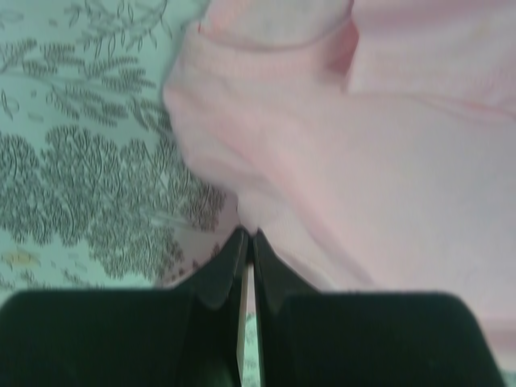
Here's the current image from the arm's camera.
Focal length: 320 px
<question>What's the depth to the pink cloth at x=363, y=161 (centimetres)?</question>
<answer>Approximately 20.8 cm</answer>
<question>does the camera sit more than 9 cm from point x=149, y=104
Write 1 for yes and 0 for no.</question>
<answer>1</answer>
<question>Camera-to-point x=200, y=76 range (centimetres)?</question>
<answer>Approximately 15.8 cm</answer>
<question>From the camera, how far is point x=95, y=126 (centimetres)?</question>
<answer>Approximately 16.4 cm</answer>
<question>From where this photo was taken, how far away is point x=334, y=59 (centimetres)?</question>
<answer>Approximately 16.8 cm</answer>
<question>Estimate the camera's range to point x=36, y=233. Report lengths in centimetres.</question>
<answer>Approximately 18.9 cm</answer>
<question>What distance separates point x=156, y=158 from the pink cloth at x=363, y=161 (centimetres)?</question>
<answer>Approximately 13.1 cm</answer>
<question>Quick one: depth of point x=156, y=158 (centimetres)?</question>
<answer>Approximately 18.0 cm</answer>
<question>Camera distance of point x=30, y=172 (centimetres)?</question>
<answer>Approximately 17.1 cm</answer>
